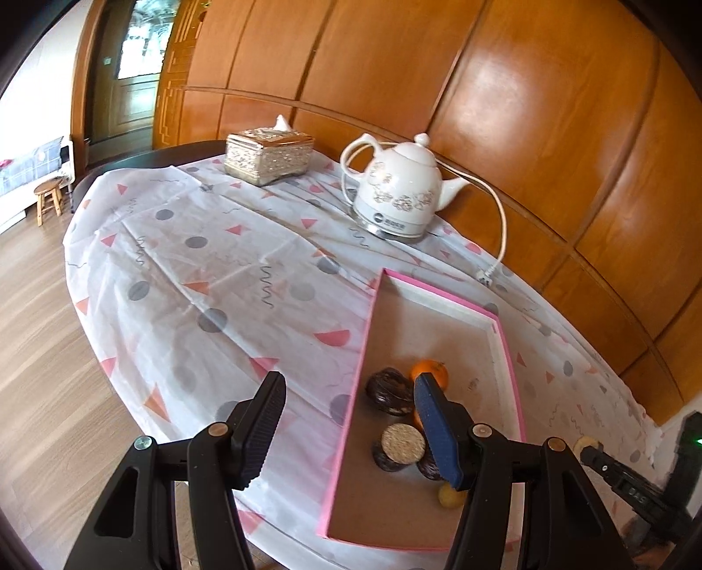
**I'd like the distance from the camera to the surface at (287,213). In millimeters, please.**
425

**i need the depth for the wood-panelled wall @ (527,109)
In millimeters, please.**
331

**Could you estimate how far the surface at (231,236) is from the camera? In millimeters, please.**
342

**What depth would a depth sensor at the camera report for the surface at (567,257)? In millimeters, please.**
427

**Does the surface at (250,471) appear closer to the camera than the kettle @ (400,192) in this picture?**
Yes

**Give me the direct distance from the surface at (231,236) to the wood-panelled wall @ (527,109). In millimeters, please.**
583

